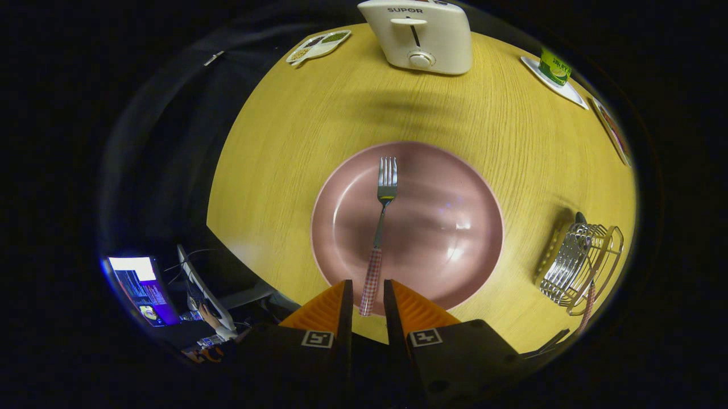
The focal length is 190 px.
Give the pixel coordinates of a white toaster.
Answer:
[420,35]

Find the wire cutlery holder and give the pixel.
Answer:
(577, 261)

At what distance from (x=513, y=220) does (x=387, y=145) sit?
16.9 cm

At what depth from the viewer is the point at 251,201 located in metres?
0.300

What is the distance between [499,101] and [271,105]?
41.5 centimetres

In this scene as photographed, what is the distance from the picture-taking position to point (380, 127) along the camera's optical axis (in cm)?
21.4

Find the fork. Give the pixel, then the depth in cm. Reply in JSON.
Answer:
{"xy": [382, 227], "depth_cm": 20.5}

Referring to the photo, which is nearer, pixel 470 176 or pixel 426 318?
pixel 426 318

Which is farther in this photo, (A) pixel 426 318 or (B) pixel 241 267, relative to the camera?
(B) pixel 241 267

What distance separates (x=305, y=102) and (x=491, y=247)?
37.0 cm

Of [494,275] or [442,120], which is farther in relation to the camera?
[442,120]

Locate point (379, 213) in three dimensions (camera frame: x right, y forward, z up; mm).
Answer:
(11, 207, -1)

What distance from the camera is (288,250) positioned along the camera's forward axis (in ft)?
0.860

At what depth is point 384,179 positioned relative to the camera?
202 mm

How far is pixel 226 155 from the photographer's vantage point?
344 millimetres

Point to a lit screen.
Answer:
[139, 287]

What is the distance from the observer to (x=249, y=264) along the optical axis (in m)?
0.302

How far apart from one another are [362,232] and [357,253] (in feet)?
0.098

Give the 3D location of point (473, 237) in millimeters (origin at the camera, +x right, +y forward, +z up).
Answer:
(108, 169, -29)

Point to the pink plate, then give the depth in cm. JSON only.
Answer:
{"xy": [455, 227], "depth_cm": 17.8}

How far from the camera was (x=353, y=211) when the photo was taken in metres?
0.216

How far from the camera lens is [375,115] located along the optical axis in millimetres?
217
